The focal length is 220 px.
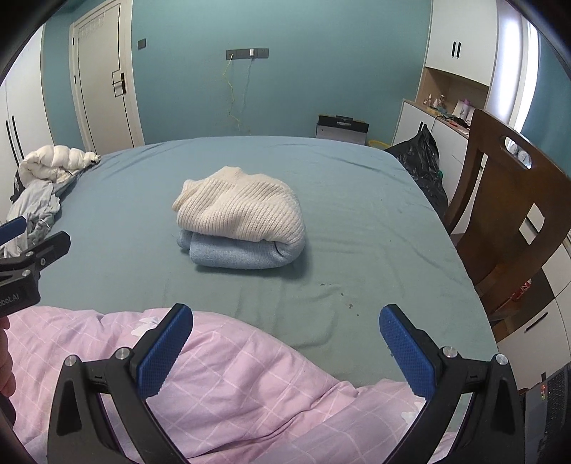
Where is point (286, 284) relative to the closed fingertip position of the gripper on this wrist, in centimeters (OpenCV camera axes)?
(-0.4, 4.4, 30.4)

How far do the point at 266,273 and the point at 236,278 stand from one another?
2.45 inches

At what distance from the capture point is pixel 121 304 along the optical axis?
0.359 metres

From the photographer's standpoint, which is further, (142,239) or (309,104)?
(309,104)

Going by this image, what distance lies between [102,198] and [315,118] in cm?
165.0

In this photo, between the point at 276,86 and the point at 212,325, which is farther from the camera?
the point at 276,86

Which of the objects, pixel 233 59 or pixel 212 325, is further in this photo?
pixel 233 59

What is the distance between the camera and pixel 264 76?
1343 mm

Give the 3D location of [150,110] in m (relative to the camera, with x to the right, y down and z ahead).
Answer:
(-1.227, -1.187, 1.395)

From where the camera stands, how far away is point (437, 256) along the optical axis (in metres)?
0.526

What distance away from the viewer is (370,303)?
41.9cm

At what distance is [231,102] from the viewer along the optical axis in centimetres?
148.2

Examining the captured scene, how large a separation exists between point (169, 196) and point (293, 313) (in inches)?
20.68

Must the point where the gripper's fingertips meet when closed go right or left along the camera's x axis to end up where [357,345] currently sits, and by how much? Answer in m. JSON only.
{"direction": "right", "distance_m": 0.125}

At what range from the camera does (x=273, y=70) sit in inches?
51.75

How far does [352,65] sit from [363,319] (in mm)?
1846

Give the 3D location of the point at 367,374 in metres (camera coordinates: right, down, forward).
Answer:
(0.137, 0.227, 0.316)

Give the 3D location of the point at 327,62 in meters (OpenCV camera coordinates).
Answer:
(0.310, -1.422, 1.271)

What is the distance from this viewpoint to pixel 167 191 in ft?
2.058

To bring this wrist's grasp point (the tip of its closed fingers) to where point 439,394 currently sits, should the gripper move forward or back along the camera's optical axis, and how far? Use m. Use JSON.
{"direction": "back", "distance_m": 0.083}

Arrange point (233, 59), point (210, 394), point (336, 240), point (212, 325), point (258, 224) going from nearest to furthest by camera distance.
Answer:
point (210, 394), point (212, 325), point (258, 224), point (336, 240), point (233, 59)

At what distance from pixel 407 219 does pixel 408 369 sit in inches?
25.60

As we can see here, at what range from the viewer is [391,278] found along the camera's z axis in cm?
46.8

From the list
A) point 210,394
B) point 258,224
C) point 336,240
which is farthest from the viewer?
point 336,240

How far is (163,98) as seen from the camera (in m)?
1.345

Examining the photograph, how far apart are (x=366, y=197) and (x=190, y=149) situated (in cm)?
76.3

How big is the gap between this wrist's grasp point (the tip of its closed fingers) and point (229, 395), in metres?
0.160
